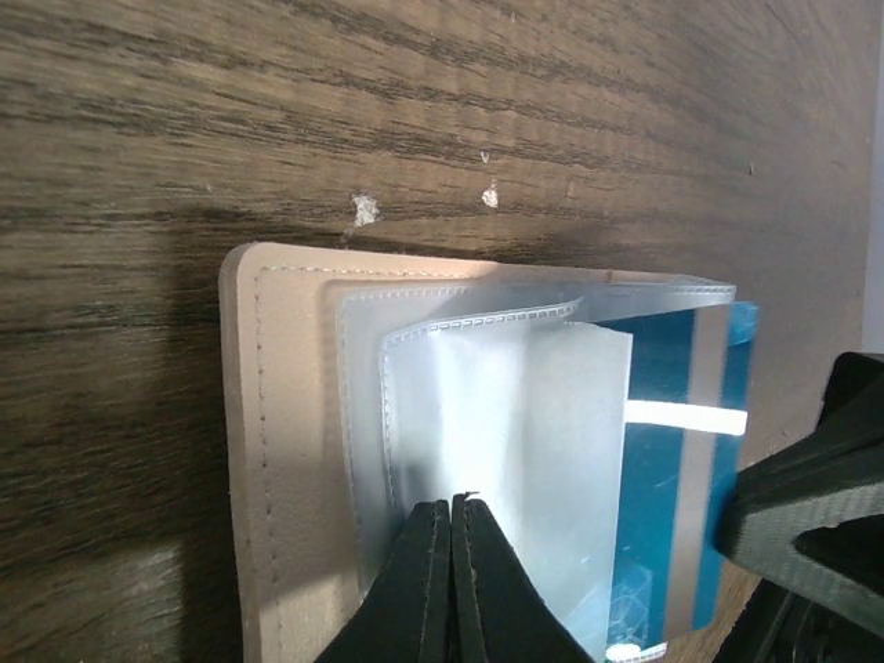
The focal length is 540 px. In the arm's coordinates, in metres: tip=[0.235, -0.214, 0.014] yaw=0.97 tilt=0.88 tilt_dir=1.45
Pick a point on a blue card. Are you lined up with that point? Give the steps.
Blue card: at (677, 456)
Going straight down, the gripper lands at: (418, 520)
Offset right in the image ≈ 0.052 m
Offset up in the image ≈ 0.007 m
Image right, in the arm's axes = (cos(yaw), sin(yaw)) = (cos(0.97), sin(0.97)) = (0.565, 0.825)
Image up, in the arm's axes = (-sin(yaw), cos(yaw)) = (-0.825, 0.565)
Move = offset right × image right + offset up × image up = 0.052 × (0.565, 0.825) + 0.007 × (-0.825, 0.565) = (0.024, 0.047) m
New position = tip + move = (0.235, -0.214) + (0.024, 0.047) = (0.259, -0.167) m
Length of the move = √(0.024² + 0.047²) = 0.053 m
Lined up (within 0.02 m)? 0.053 ≥ 0.02, so no
